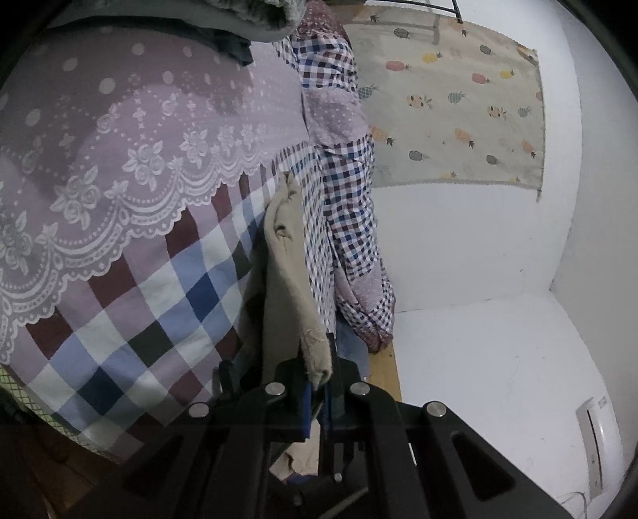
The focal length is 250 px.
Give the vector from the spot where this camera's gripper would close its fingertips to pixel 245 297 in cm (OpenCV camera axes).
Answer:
(-5.5, -1.8, 6.4)

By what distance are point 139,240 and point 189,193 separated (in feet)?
0.144

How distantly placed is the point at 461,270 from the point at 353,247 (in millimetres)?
1163

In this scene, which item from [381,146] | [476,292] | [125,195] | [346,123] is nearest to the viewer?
[125,195]

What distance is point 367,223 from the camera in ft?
3.505

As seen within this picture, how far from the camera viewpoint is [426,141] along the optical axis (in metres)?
1.196

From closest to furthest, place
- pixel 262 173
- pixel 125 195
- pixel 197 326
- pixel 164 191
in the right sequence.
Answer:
pixel 125 195 → pixel 164 191 → pixel 197 326 → pixel 262 173

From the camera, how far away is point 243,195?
0.628ft

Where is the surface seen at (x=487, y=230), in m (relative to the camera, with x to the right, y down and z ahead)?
(1.295, -0.346, 1.473)

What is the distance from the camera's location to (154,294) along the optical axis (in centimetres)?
10.9

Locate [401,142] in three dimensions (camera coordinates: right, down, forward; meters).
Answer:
(0.516, -0.782, 1.222)

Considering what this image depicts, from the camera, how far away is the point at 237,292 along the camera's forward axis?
0.184 meters

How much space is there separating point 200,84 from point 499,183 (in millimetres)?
1865

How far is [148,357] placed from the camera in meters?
0.105

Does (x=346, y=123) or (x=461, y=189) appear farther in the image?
(x=461, y=189)

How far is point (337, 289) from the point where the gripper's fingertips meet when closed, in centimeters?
113.4

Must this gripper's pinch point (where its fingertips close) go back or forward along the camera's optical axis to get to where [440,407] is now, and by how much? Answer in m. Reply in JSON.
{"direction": "back", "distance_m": 0.063}

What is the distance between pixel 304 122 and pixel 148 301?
78.3cm

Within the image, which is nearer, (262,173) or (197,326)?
(197,326)

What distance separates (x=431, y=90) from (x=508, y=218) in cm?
109.9

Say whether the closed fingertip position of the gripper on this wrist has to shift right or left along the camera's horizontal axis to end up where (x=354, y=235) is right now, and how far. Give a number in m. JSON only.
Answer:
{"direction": "right", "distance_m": 0.179}

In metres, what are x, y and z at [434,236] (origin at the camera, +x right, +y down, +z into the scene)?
(0.839, -0.279, 1.552)

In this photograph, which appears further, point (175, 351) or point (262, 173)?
point (262, 173)

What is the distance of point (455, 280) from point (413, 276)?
0.387 meters

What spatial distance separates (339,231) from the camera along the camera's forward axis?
1053 mm

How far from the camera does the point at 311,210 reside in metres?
0.681

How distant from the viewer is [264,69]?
281 millimetres
